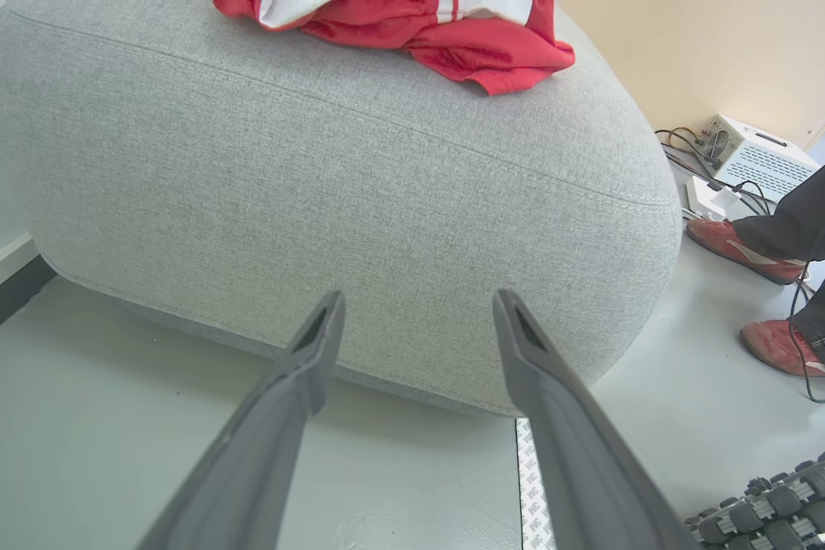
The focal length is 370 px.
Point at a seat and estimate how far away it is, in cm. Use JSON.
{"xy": [307, 169], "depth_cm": 22.9}
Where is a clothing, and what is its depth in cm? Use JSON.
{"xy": [445, 30], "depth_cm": 22.7}
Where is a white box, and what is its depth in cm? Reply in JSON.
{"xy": [758, 152], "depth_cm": 108.5}
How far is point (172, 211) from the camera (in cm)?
24.7
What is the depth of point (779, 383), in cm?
60.6
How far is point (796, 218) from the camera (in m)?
0.730
